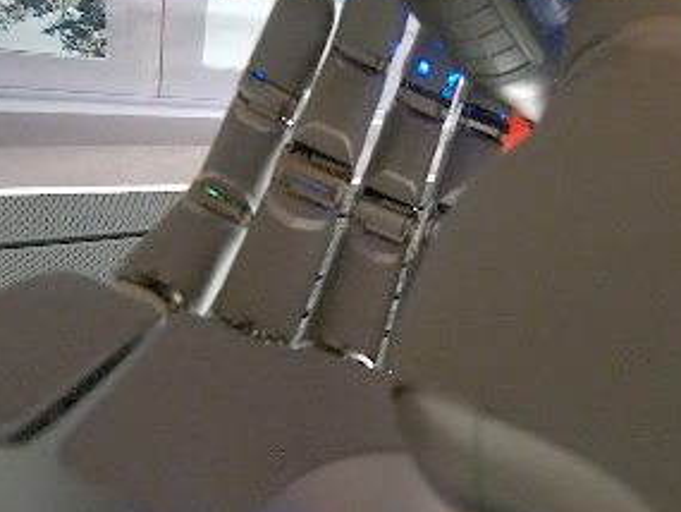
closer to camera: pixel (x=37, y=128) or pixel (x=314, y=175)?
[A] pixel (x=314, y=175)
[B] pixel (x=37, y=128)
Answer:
A
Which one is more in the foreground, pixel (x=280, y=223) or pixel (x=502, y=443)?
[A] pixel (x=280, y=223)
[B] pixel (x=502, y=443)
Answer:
B
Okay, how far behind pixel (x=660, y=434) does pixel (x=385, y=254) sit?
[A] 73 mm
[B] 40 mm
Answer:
A
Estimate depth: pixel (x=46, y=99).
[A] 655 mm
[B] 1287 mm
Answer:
A
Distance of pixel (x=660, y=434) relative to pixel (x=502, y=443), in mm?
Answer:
14 mm
